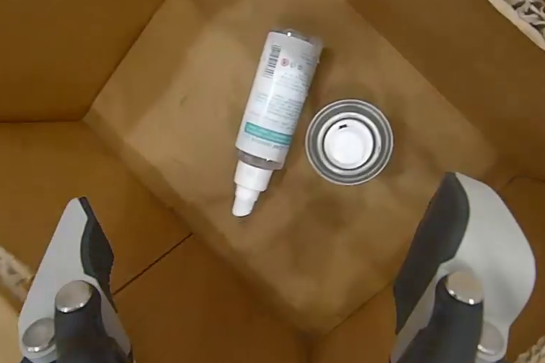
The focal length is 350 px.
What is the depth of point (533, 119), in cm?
16.2
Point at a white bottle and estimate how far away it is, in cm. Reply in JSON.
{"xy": [288, 61], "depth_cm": 23.9}
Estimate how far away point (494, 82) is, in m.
0.164
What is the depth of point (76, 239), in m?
0.100
